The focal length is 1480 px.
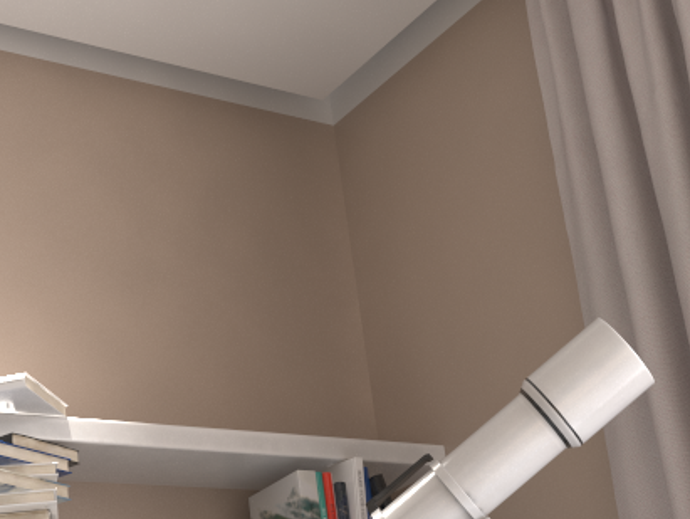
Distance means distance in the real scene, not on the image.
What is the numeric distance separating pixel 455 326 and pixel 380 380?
292mm

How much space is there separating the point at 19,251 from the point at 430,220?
90 centimetres

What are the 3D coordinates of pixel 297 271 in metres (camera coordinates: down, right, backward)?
(0.03, -0.11, -3.45)

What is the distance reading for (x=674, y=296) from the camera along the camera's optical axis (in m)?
2.58

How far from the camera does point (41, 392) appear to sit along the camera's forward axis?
2.60 m

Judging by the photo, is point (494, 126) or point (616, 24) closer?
point (616, 24)

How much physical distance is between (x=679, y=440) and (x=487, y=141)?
977 mm

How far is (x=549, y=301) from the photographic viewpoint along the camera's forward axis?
2956 millimetres

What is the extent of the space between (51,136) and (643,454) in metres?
1.45

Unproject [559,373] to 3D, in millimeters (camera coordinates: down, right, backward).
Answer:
(153, 289, -1968)

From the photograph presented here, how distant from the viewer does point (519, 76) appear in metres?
3.13

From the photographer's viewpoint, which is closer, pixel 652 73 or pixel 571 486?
pixel 652 73

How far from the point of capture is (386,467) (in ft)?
10.2

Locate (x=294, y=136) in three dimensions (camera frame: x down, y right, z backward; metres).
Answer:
(-0.29, -0.12, -3.62)

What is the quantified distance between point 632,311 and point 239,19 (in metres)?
1.17

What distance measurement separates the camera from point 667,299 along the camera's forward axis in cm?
256

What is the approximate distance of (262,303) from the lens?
335 cm

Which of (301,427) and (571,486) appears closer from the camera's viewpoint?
(571,486)

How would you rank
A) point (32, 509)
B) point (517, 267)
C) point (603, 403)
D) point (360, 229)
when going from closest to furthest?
1. point (603, 403)
2. point (32, 509)
3. point (517, 267)
4. point (360, 229)

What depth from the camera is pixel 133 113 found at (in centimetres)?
336

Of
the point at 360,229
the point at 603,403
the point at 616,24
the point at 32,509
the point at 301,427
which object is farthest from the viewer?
the point at 360,229

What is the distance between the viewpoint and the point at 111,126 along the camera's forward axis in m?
3.31

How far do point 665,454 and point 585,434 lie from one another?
507mm
